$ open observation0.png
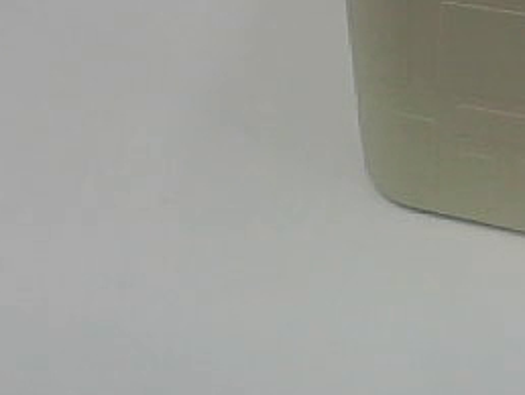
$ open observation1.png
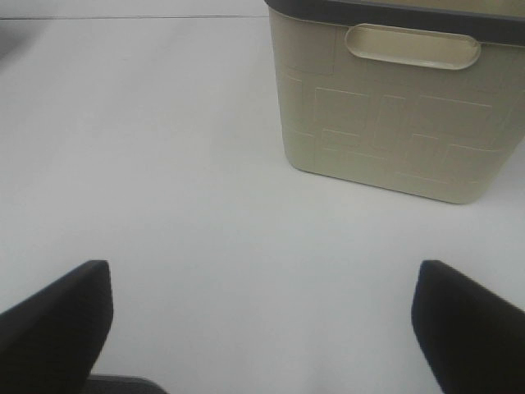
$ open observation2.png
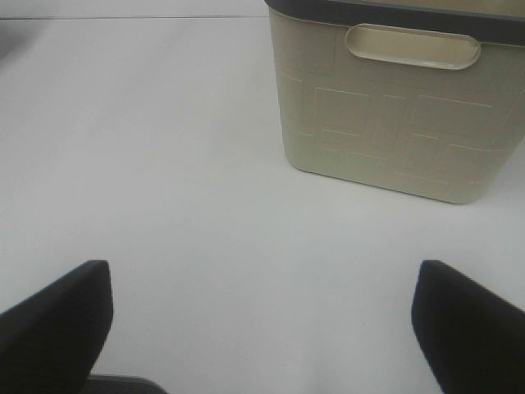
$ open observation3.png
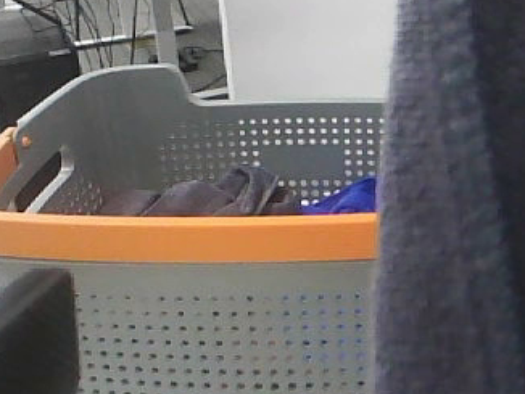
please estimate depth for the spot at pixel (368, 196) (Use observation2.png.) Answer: Looks like 17.5 inches.
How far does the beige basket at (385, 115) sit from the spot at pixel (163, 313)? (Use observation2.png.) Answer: I get 10.4 inches.
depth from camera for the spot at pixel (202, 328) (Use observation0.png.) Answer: About 17.1 inches.
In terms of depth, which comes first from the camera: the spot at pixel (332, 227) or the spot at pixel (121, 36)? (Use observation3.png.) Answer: That's the spot at pixel (332, 227).
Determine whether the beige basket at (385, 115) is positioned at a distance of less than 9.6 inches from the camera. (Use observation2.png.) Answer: No
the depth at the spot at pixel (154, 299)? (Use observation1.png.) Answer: It's 14.9 inches away.
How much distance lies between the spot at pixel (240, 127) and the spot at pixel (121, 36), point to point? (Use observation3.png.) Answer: Looks like 106.0 inches.
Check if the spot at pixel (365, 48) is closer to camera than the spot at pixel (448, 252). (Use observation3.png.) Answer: No
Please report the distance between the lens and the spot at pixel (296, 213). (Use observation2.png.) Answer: I'd say 17.2 inches.
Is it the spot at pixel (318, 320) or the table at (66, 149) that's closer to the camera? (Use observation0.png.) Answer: The closer one is the spot at pixel (318, 320).
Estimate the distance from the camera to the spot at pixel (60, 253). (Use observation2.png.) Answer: Estimated at 16.4 inches.
